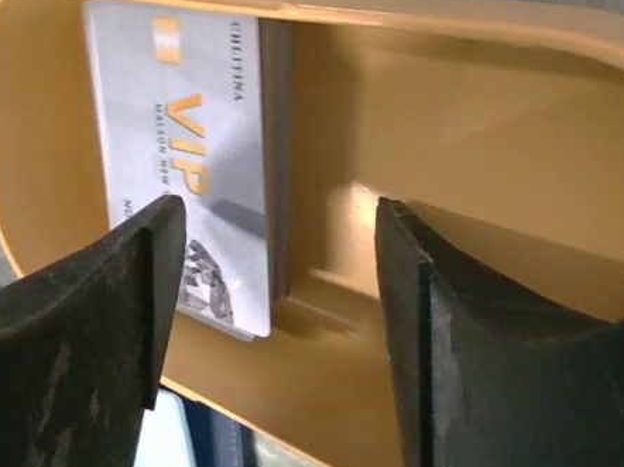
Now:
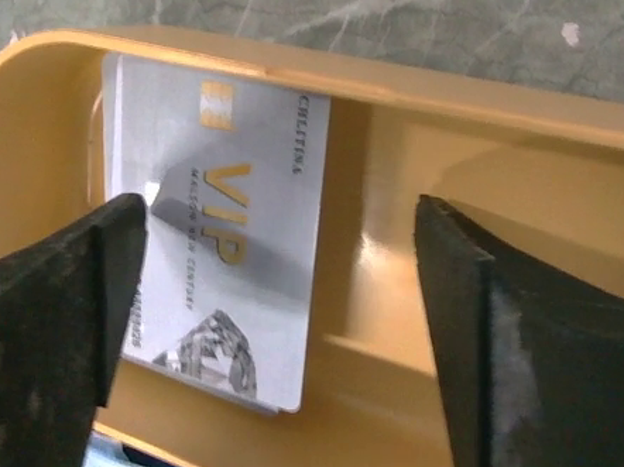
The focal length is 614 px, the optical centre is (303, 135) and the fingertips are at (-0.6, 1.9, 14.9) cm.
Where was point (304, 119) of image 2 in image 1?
[237, 45]
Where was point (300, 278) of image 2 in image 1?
[254, 206]
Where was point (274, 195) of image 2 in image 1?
[223, 123]
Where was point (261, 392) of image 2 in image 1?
[237, 319]
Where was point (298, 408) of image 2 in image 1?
[269, 334]
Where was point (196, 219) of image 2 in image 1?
[166, 152]
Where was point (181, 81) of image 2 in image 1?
[136, 18]
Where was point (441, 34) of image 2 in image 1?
out of view
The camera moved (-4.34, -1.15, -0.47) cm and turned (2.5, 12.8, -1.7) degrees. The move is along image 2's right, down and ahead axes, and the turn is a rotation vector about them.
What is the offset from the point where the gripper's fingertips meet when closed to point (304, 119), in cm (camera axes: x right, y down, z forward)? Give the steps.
Same point in image 1: (237, 45)
Lens distortion: small
With the camera's turn undone = (237, 45) rotated by (-2.5, -12.8, 1.7) degrees = (96, 64)
Shift in x = 96 - 304 = -208 px
Pixels from centre = 96 - 303 = -207 px
Depth = (focal length * move right - pixels from centre * move ahead) / shift = (614 * (-4.34) - (-207) * (-0.47)) / (-208) = (-2664.76 - 97.29) / (-208) = -2762.05 / (-208) = 13.3 cm
Right of the camera = (x - centre x) * depth / focal length = (304 - 303) * 13.3 / 614 = 0.0 cm
Down from the camera = (y - centre y) * depth / focal length = (119 - 135) * 13.3 / 614 = -0.3 cm
From the fingertips = (right, down, depth) - fingertips = (0.0, -0.3, 13.3) - (-0.6, 1.9, 14.9) = (0.6, -2.2, -1.6) cm
Is that point where the fingertips would close? no
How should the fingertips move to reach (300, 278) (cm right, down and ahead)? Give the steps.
Same point in image 1: (254, 206)
Lens distortion: small
With the camera's turn undone = (254, 206) rotated by (-2.5, -12.8, 1.7) degrees = (108, 234)
Shift in x = 108 - 300 = -192 px
Pixels from centre = 108 - 303 = -195 px
Depth = (focal length * move right - pixels from centre * move ahead) / shift = (614 * (-4.34) - (-195) * (-0.47)) / (-192) = (-2664.76 - 91.65) / (-192) = -2756.41 / (-192) = 14.4 cm
Right of the camera = (x - centre x) * depth / focal length = (300 - 303) * 14.4 / 614 = -0.1 cm
Down from the camera = (y - centre y) * depth / focal length = (278 - 135) * 14.4 / 614 = 3.4 cm
From the fingertips = (right, down, depth) - fingertips = (-0.1, 3.4, 14.4) - (-0.6, 1.9, 14.9) = (0.5, 1.5, -0.5) cm
Is that point where the fingertips would close? yes
